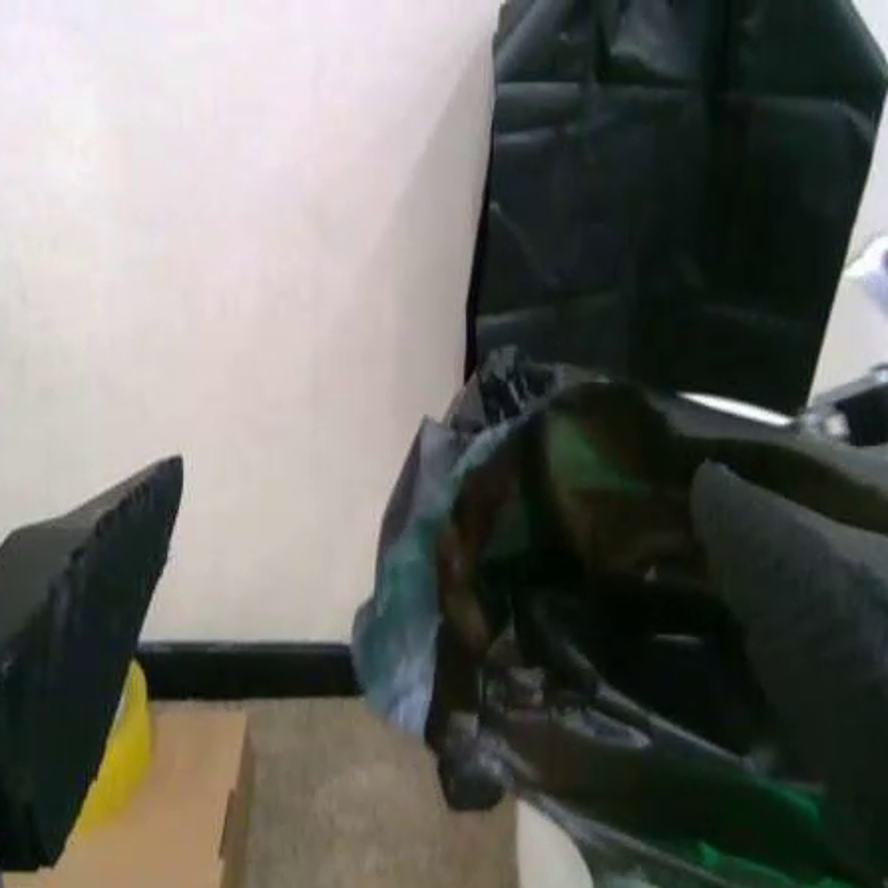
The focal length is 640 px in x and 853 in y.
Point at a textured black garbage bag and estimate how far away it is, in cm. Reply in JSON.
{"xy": [685, 144], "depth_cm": 47.2}
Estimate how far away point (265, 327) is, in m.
0.54
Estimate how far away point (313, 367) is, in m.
0.55
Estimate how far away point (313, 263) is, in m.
0.52
